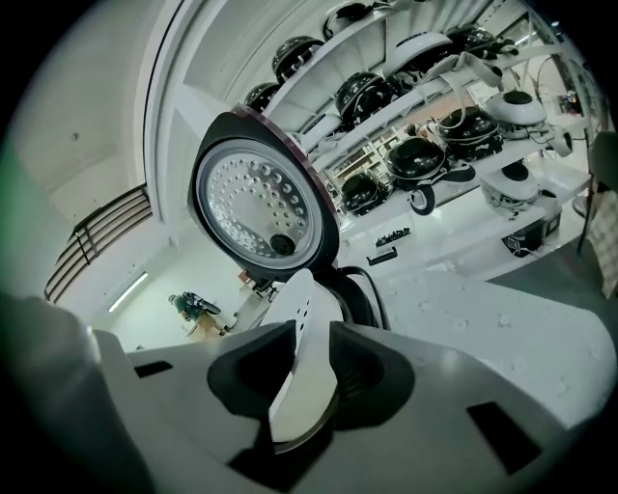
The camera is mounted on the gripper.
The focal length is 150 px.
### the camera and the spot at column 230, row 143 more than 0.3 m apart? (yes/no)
No.

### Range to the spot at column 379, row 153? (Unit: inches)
178.0

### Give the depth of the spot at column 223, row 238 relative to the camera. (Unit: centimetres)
28.1

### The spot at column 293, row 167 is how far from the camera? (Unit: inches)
5.9

